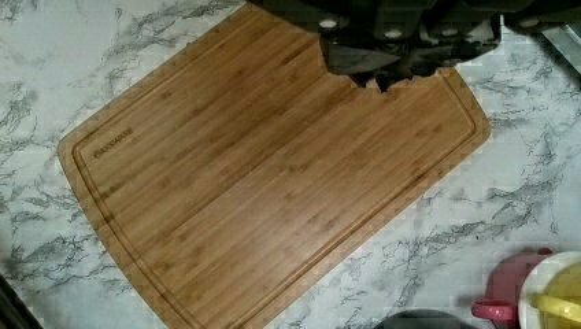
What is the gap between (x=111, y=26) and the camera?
50.9cm

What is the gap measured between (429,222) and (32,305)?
1.452ft

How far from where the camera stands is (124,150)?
0.47 m

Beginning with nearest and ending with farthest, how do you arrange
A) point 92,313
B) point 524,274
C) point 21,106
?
point 524,274
point 92,313
point 21,106

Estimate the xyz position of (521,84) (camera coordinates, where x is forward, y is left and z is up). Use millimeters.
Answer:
(501, -265, 89)

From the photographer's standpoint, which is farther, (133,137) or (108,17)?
(108,17)

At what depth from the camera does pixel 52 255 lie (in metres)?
0.46

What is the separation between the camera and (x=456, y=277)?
1.534ft

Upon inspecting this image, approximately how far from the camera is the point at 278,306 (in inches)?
17.69

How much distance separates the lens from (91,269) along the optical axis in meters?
0.46

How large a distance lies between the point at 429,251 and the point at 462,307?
2.71 inches

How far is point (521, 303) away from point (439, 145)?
0.17 metres

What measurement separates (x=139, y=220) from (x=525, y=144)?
442mm

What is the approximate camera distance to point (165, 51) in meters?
0.50

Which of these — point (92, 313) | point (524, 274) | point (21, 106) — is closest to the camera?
point (524, 274)

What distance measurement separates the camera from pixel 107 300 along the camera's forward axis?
17.93 inches

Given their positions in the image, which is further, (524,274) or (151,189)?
(151,189)

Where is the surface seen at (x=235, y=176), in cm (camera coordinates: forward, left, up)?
(46.2, 6.8, -1.8)

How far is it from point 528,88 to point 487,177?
0.12 meters

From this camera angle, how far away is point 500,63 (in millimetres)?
504

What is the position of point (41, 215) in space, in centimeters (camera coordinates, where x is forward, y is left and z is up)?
(46.9, 28.2, -6.2)

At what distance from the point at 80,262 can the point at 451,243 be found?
1.340 feet
